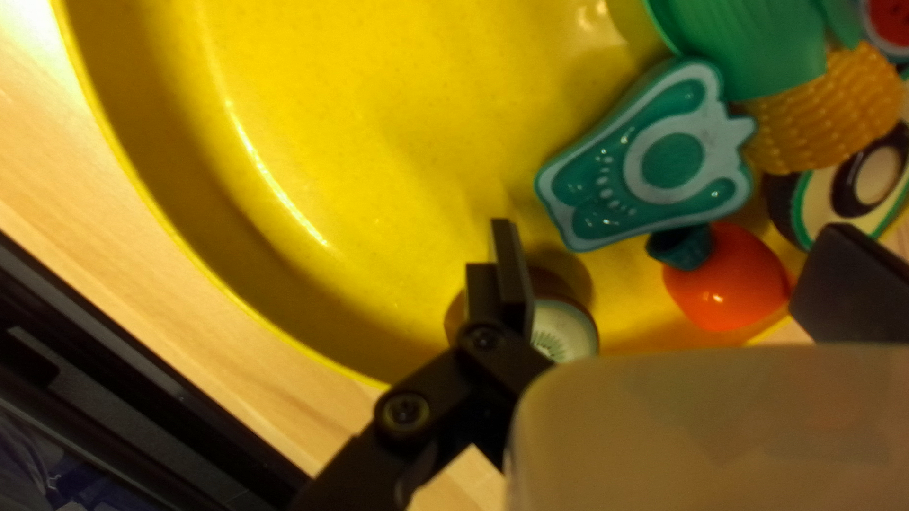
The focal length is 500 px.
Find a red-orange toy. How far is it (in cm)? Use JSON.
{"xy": [725, 289], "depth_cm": 15.3}
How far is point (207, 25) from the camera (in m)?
0.124
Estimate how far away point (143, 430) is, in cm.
17.2
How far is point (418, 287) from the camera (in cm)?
16.9
